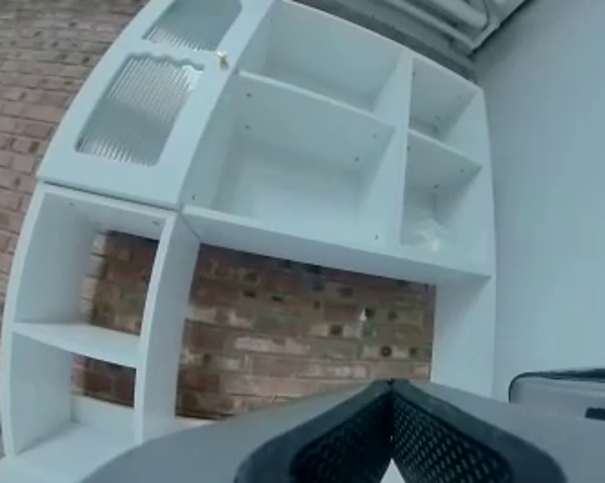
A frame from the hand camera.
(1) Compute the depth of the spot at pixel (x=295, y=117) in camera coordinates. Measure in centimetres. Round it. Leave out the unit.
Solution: 64
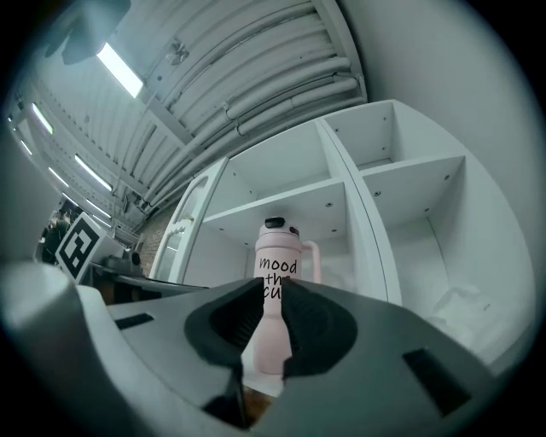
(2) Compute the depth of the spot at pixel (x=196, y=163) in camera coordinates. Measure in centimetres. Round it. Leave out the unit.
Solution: 127
